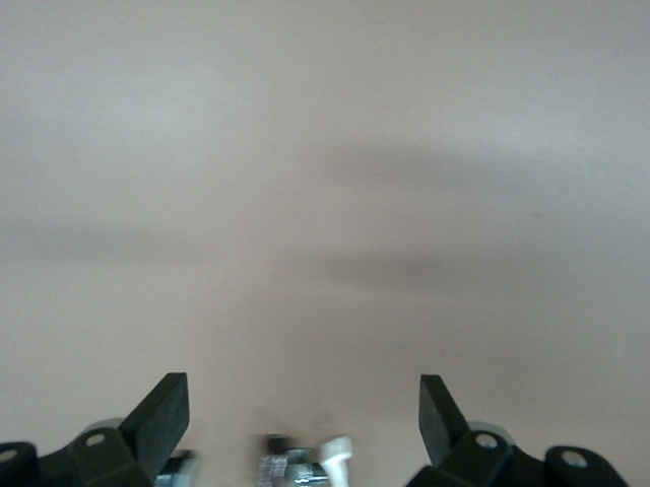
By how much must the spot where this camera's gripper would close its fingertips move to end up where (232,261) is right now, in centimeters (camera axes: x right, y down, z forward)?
(-8.0, -5.0, 20.5)

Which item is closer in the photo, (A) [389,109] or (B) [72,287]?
(A) [389,109]

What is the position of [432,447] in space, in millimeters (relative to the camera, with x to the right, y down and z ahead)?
(35, 68, 133)

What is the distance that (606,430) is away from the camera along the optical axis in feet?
1.487

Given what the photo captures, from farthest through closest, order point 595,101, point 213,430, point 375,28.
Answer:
point 213,430
point 595,101
point 375,28

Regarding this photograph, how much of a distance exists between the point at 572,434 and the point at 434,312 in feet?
0.780

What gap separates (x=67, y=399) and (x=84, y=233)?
0.179 meters

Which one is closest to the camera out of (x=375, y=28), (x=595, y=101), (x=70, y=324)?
(x=375, y=28)

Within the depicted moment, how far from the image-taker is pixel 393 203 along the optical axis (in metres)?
0.364

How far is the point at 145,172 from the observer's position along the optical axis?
343mm

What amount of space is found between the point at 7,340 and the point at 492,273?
18.75 inches

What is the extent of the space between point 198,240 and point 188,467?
9.59 inches

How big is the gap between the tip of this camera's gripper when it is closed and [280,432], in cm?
29.7

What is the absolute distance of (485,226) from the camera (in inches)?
14.80

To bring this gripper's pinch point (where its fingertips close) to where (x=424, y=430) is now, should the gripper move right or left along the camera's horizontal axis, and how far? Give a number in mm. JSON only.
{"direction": "right", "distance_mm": 46}

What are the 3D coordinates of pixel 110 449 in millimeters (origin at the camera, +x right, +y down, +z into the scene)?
(-56, 52, 100)

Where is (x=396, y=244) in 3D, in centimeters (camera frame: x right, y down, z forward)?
(6.5, -0.4, 37.5)

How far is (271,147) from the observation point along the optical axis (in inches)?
13.53

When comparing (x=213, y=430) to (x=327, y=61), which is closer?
(x=327, y=61)

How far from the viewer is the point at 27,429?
0.405 meters

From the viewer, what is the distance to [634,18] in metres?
0.334

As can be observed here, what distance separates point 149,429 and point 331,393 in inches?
12.48

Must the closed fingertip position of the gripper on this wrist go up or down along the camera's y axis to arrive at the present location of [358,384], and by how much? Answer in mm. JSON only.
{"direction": "down", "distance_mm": 81}

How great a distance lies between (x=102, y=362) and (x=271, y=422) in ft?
0.600

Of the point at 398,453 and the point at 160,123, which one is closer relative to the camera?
the point at 160,123

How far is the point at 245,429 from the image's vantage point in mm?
421

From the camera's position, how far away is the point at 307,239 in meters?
0.368
